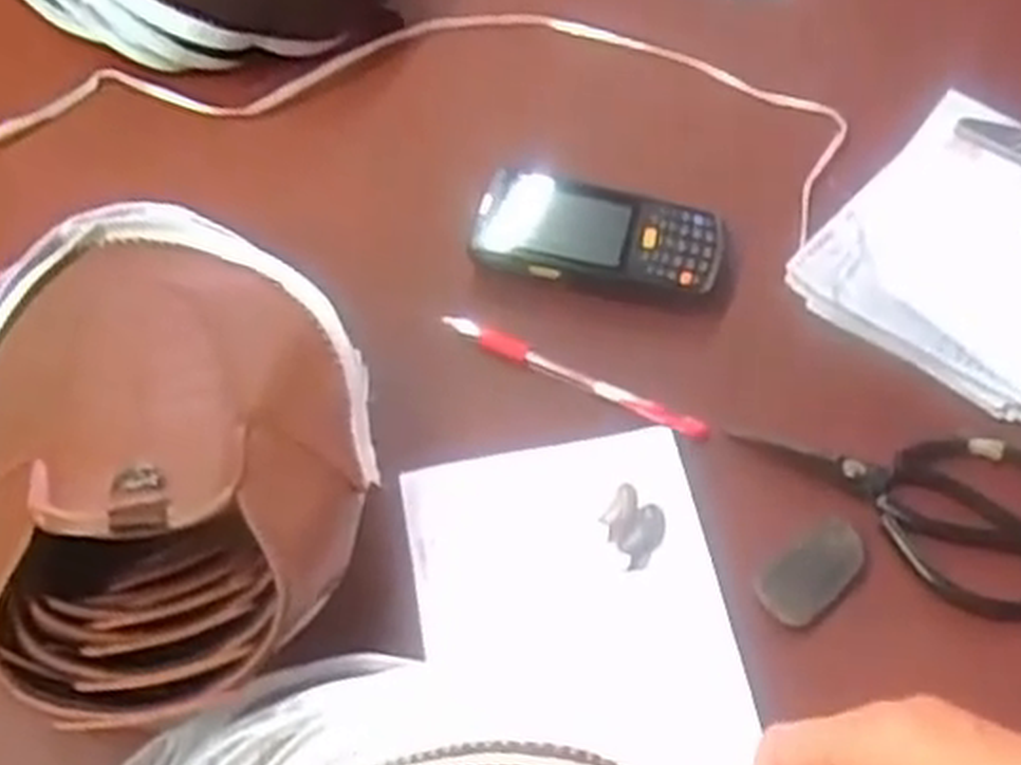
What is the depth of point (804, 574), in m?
0.638
